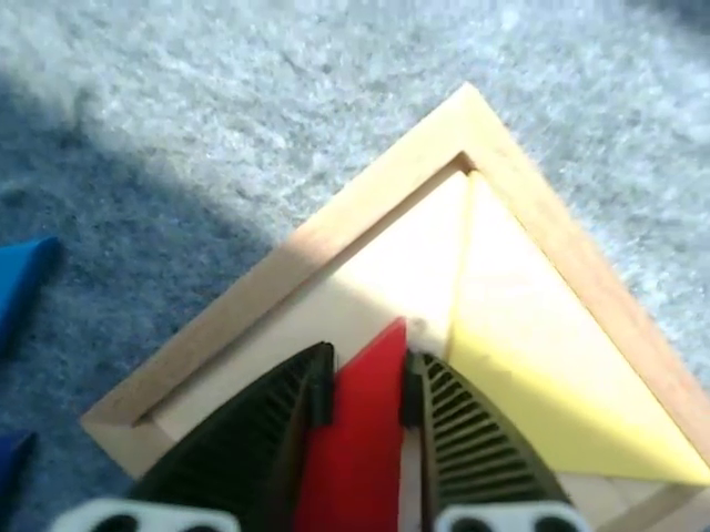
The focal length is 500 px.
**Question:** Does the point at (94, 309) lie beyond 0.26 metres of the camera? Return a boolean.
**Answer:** false

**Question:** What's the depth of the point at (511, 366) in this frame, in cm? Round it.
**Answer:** Close to 12 centimetres.

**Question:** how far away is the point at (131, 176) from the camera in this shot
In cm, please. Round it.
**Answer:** 12 centimetres, roughly.

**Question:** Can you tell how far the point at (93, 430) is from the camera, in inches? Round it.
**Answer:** The point at (93, 430) sits about 5 inches away.

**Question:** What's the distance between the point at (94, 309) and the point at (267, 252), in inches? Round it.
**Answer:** Close to 2 inches.

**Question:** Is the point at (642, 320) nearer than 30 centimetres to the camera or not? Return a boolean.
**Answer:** true

